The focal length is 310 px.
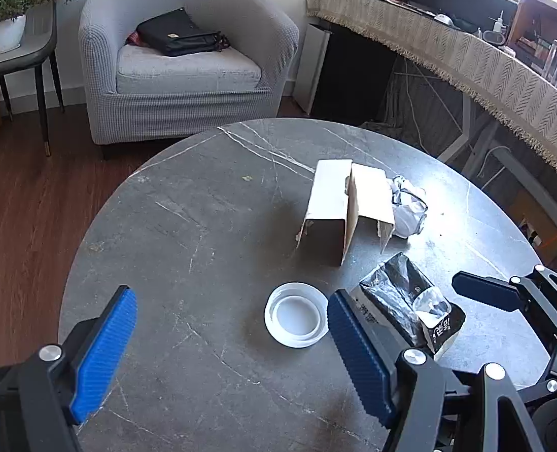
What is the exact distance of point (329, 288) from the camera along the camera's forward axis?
0.677 ft

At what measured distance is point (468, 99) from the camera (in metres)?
0.908

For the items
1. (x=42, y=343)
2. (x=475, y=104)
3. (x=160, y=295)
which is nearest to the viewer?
(x=160, y=295)

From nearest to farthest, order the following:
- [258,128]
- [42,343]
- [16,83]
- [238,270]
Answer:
[238,270], [258,128], [42,343], [16,83]

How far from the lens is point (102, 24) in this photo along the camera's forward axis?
0.622 m

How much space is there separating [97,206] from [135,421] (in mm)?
893

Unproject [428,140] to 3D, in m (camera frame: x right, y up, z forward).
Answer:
(0.770, 0.414, 1.404)

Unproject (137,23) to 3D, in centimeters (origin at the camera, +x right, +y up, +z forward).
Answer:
(-54.2, 82.6, 97.3)

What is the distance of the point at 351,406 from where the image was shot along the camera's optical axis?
15.2 cm

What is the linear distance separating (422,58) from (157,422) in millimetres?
1155

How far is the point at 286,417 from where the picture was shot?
5.57 inches

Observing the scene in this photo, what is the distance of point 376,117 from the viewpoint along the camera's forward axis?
5.524 feet

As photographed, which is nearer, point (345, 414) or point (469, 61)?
point (345, 414)

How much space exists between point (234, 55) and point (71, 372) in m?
1.151

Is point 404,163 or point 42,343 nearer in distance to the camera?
point 404,163

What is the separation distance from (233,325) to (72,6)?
148.5cm

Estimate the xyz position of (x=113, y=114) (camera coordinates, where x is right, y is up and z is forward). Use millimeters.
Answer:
(-502, 348, 823)

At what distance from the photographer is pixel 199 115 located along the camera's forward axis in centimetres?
95.8

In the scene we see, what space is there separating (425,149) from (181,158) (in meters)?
1.461

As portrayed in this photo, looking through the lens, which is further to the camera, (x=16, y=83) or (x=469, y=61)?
(x=16, y=83)

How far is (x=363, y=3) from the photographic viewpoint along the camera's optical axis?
1040 mm

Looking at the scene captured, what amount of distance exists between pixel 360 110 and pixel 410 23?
2.439ft

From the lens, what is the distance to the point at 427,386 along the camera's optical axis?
6.5cm
